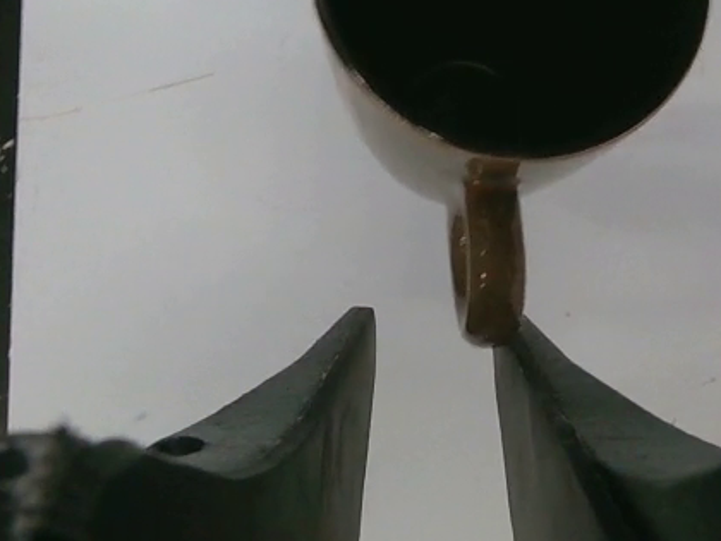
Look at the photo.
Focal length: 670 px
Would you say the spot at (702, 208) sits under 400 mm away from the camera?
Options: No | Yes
Yes
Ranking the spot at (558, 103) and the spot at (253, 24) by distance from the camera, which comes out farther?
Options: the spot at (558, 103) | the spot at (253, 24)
the spot at (253, 24)
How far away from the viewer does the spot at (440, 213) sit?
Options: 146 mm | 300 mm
300 mm
